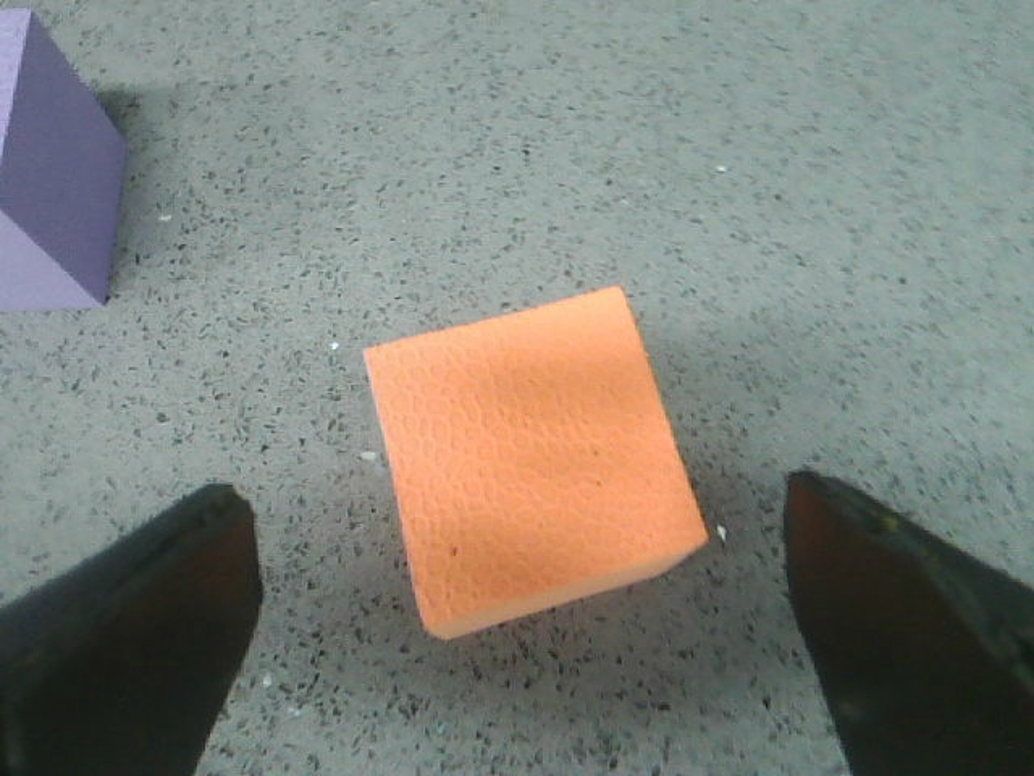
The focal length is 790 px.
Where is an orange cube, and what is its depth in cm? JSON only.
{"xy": [543, 492], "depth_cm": 15.9}
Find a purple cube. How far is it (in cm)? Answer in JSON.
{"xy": [62, 149], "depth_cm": 21.4}
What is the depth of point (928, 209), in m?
0.256
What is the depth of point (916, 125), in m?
0.268
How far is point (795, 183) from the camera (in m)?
0.259
